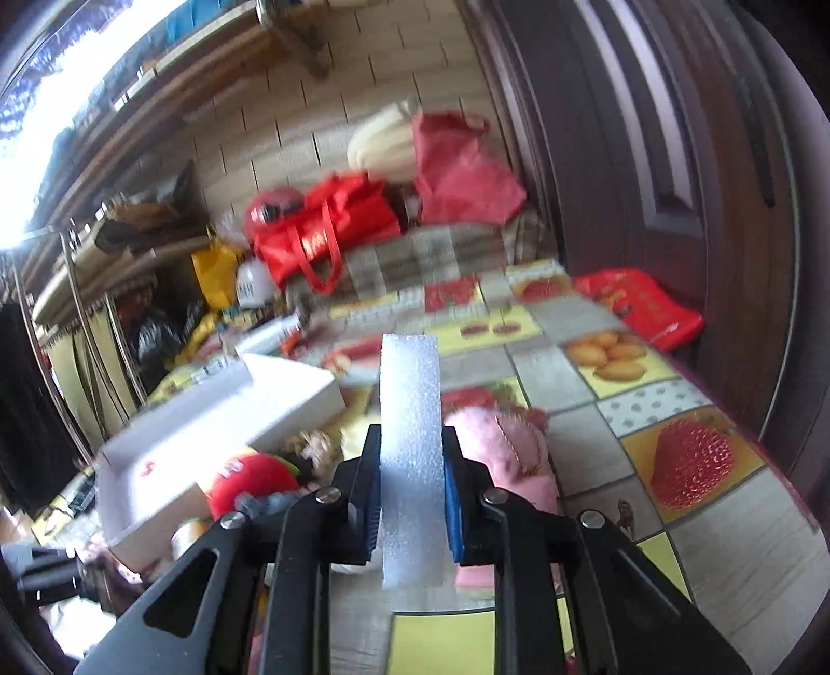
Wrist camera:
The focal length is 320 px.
Which horizontal direction in the frame leads the red packet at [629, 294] to the white box at [151, 470]?
Left.

Compared to the red plush toy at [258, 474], is the red packet more to the left or to the right in this photo?
Right.

Is the red plush toy to the left or right of the white foam block at [416, 552] in the image?
Left.

To bring the red packet over to the red plush toy, does the robot need to move it down or up in the image?
Down.

Which direction in the image, down or up, should the red packet be moved toward the white box at [151, 470]?
Down.

